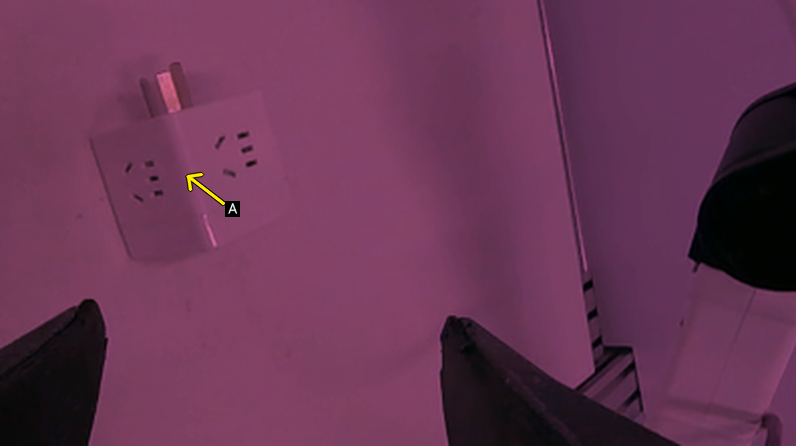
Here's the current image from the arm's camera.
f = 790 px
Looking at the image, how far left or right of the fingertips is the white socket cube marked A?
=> Left: 0.042 m.
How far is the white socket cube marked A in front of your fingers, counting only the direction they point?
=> 0.140 m.
